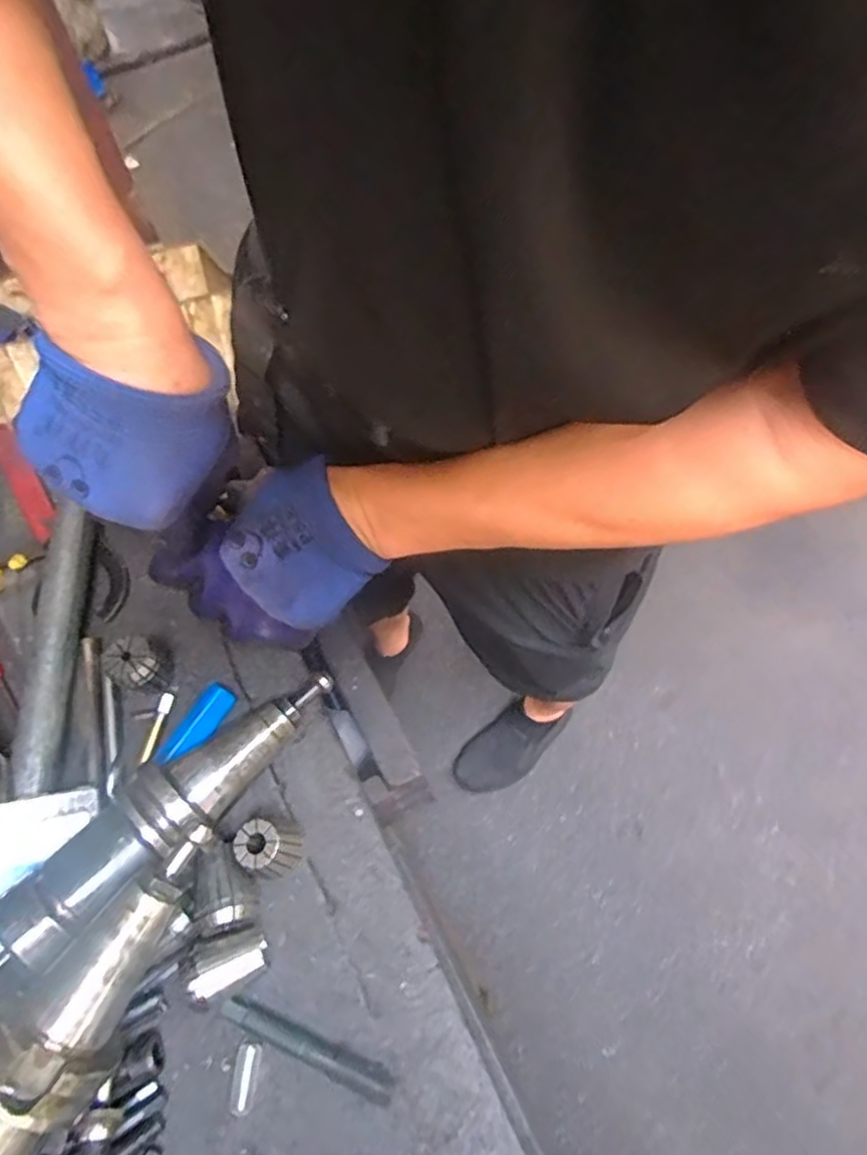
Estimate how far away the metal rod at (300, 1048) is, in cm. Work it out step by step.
Endpoints: (225, 1002), (393, 1092)
Actual size ≈ 9.4 cm
Size in pixels = √((393 - 225)² + (1092 - 1002)²) = 191 px
Focal length ≈ 680 px
Distance from the camera = focal length · actual size / size in pixels = 680 · 9.4 / 191 = 33.5 cm
